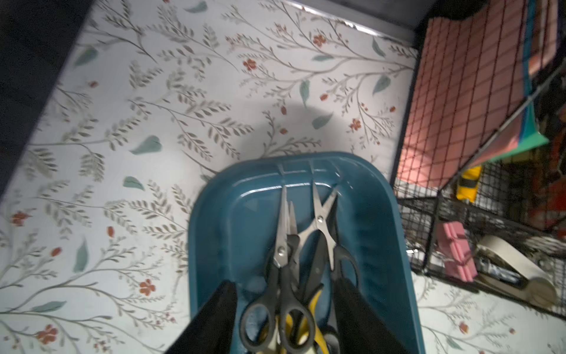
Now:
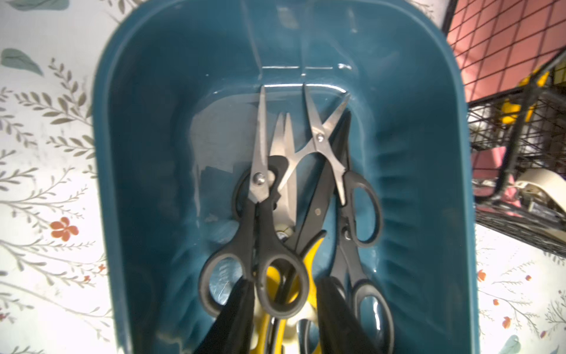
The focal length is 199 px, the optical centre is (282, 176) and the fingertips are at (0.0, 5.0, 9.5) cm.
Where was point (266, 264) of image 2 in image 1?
[285, 313]
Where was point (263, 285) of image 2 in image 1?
[283, 328]
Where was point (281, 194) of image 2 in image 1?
[295, 261]
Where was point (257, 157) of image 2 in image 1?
[280, 236]
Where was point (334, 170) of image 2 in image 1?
[328, 244]
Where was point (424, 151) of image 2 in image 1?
[382, 234]
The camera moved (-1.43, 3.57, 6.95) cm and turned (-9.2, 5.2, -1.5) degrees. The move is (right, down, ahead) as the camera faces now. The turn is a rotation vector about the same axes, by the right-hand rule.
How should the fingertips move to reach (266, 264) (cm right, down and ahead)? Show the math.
Same point in image 1: (285, 313)
Lens distortion: small, but non-square pixels can throw off triangulation
Depth by eye ≈ 10.3 cm
Right of the camera ≈ -0.9 cm
Down from the camera ≈ 4.3 cm
From the fingertips = (right, down, depth) − fingertips = (-0.9, 4.3, 10.3) − (0.0, 5.0, 9.5) = (-0.9, -0.7, 0.8) cm
Between the fingers? maybe
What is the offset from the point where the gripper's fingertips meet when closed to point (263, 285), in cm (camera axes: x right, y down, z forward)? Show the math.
Same point in image 1: (283, 328)
Lens distortion: small
With the camera's turn undone = (283, 328) rotated by (9.2, -5.2, 1.5) degrees = (262, 283)
Parallax in y = 283 − 285 = -2 px, too small to triangulate
Depth by eye ≈ 10.4 cm
Right of the camera ≈ -1.0 cm
Down from the camera ≈ 5.3 cm
From the fingertips = (right, down, depth) − fingertips = (-1.0, 5.3, 10.4) − (0.0, 5.0, 9.5) = (-1.0, 0.3, 0.9) cm
Between the fingers? maybe
